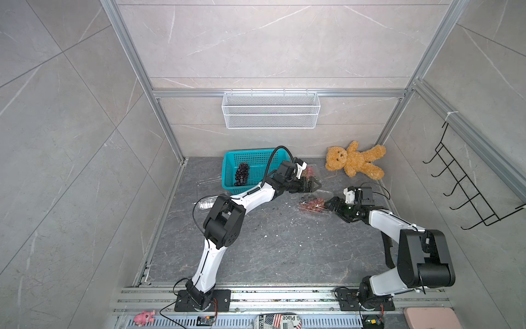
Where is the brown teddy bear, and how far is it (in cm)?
(351, 159), 112.7 cm
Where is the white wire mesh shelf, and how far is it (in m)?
(240, 113), 0.900 m
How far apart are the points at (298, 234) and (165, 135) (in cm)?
87.3
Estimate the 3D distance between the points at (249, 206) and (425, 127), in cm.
83.7
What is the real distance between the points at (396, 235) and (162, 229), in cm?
95.0
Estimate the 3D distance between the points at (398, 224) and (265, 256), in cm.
53.3
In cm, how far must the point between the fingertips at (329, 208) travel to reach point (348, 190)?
12.3
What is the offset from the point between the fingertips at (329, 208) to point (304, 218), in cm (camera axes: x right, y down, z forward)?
-11.5, 5.5, 3.7
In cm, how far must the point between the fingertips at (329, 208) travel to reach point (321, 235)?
13.3
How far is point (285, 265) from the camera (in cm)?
83.7
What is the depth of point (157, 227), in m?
1.002
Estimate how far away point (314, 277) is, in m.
0.807
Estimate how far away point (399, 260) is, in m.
0.495
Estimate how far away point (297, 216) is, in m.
0.985
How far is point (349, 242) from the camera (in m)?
0.901
